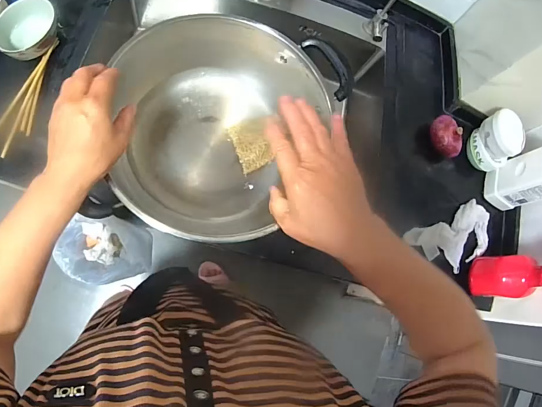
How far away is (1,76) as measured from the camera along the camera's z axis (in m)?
0.478

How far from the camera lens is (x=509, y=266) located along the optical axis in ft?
1.760

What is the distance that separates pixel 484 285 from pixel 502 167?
0.754 feet

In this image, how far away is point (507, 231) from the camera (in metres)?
0.669

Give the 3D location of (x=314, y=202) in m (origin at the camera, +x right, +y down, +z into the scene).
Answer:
(0.039, -0.001, 0.322)

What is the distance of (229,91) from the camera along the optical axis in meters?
0.496

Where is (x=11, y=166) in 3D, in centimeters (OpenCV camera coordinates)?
(-42.4, -5.9, 48.8)

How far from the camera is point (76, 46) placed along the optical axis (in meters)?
0.526

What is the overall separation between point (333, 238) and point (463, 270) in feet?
1.560

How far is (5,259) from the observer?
0.778ft

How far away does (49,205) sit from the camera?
0.261 m

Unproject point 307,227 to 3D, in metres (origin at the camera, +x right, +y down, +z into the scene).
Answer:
(0.033, 0.021, 0.331)

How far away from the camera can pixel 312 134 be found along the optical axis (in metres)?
0.349

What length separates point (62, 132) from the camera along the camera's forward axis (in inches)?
10.89

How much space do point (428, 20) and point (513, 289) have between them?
0.568 m
